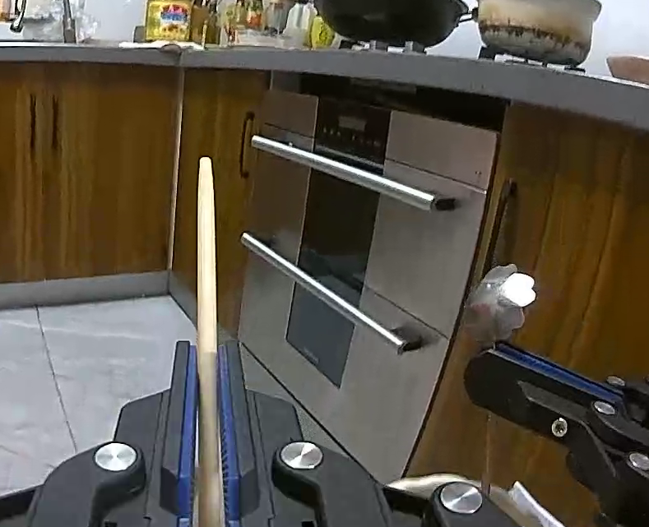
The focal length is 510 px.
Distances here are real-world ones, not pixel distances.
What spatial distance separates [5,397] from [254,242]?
0.678 m

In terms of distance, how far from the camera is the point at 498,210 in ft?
1.946

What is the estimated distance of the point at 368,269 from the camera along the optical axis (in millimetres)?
823

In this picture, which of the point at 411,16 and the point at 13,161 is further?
the point at 13,161

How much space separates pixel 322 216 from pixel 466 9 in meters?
0.590

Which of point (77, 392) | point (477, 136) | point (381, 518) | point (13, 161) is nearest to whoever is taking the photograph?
point (381, 518)

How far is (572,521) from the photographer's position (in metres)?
0.525

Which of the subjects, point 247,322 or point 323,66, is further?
point 247,322

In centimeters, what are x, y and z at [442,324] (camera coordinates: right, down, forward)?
(16.9, 8.5, 70.1)

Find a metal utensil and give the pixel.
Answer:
(506, 301)

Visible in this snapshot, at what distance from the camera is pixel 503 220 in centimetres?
60.6

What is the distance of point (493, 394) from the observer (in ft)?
0.502

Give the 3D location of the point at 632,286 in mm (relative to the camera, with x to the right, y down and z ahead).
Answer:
(336, 28, 473)

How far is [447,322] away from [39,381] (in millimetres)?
938

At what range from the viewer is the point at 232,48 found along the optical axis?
3.534 feet

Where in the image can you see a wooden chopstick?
(206, 288)

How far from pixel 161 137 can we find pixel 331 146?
29.10 inches

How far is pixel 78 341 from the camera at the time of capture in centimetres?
124.8

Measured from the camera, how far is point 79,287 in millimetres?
1407
